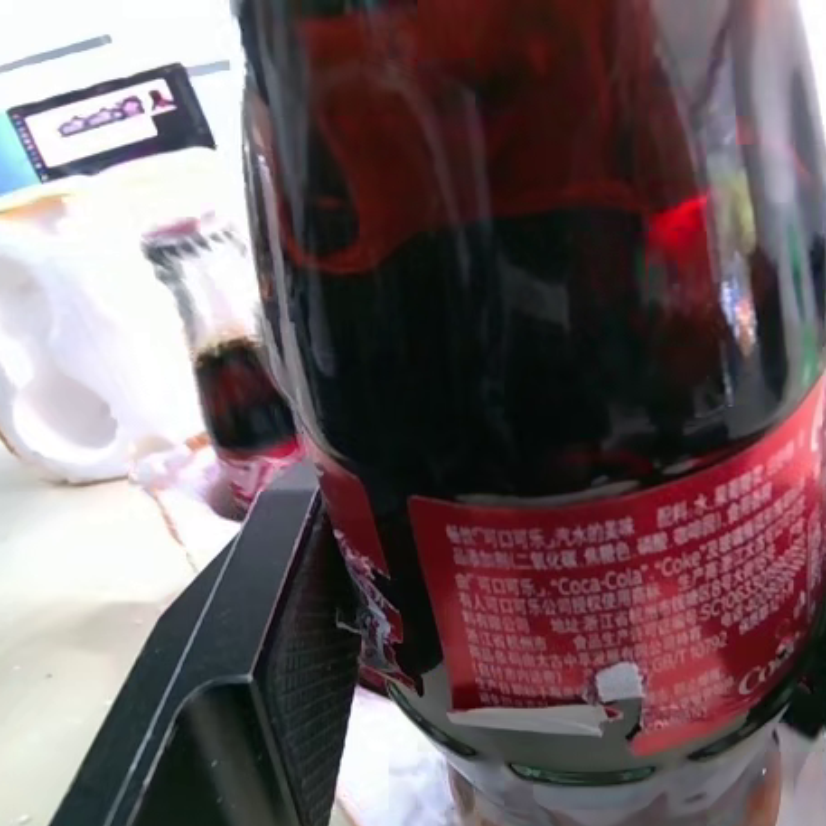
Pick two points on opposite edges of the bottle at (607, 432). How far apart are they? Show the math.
Physical size ≈ 4.3 cm
Edge pixels: (306, 432), (825, 432)
Size in the image = 825 - 306 = 519 px
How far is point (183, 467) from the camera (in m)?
0.269
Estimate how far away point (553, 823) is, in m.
0.073
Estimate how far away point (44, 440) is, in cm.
44.1
